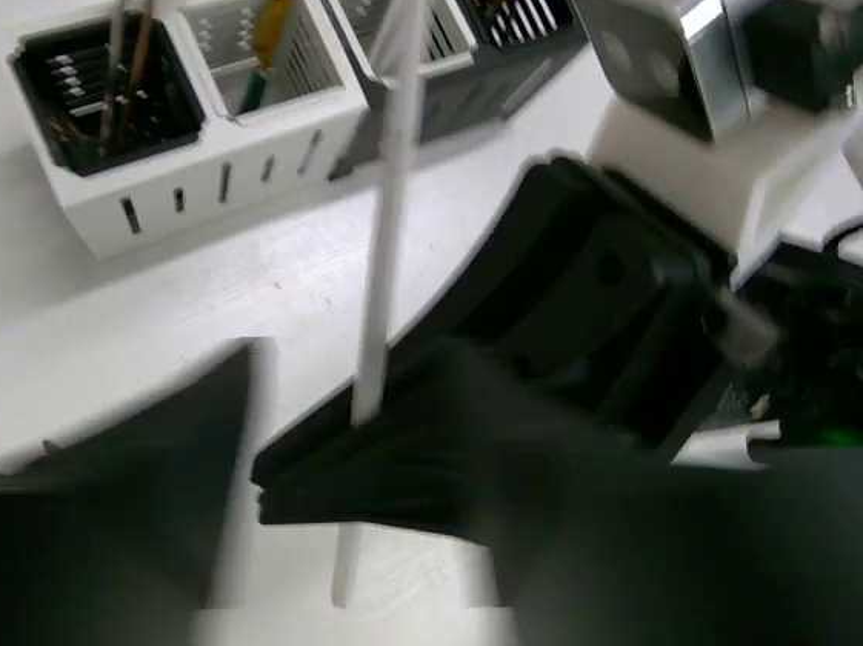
Prompt: How far should the end effector advance along its axis to be level with the containers at column 171, row 177? Report lengths in m.
Response: ~0.183 m

Prompt: Measure the sideways offset of the containers at column 171, row 177 from the jaws. Report lengths in m.
Response: left: 0.110 m

